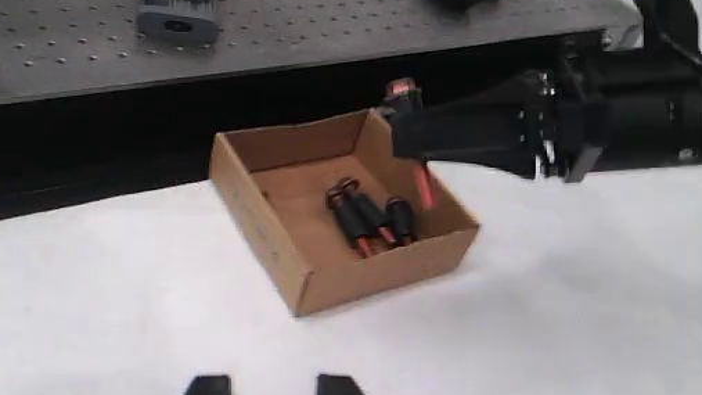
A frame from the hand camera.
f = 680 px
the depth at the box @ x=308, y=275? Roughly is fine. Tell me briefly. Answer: The z-distance from the camera to the box @ x=308, y=275 is 442 mm.
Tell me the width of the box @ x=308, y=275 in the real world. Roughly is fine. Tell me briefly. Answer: The breadth of the box @ x=308, y=275 is about 156 mm.
